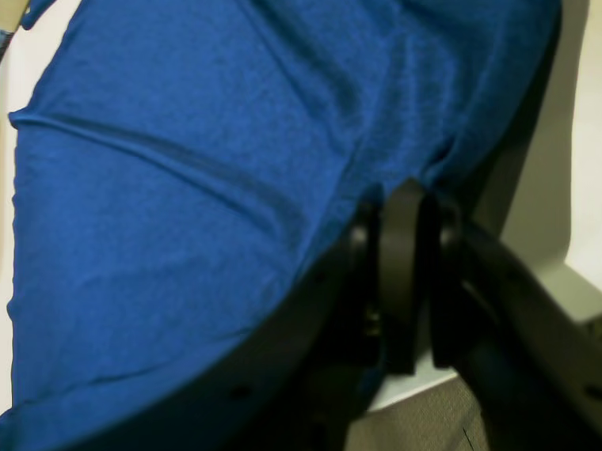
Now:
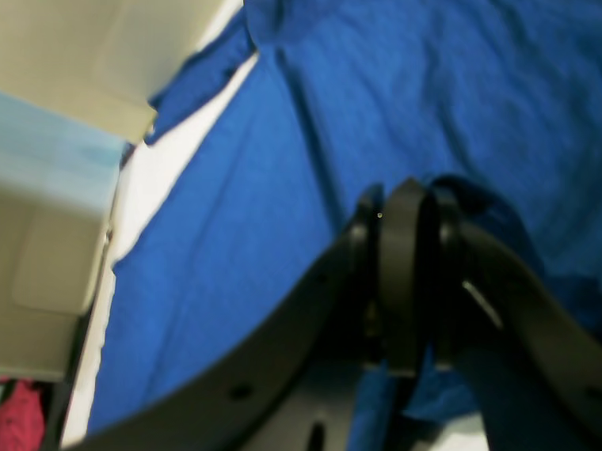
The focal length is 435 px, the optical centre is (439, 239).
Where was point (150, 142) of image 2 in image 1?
[27, 25]
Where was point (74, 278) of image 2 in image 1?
out of view
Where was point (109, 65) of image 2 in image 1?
out of view
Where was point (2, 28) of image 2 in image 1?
out of view
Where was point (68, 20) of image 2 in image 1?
out of view
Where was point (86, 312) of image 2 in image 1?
out of view
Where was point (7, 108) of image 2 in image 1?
out of view
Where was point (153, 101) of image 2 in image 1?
out of view
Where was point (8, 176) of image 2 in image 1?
out of view
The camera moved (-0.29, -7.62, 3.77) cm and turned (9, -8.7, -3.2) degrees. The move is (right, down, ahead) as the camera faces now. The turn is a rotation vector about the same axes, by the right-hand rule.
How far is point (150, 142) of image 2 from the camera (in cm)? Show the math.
Same point in image 1: (27, 25)
Lens distortion: too large to triangulate
Estimated depth: about 73.0 cm
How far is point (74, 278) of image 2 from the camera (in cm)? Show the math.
Same point in image 1: out of view, so can't triangulate
Estimated depth: about 71.9 cm
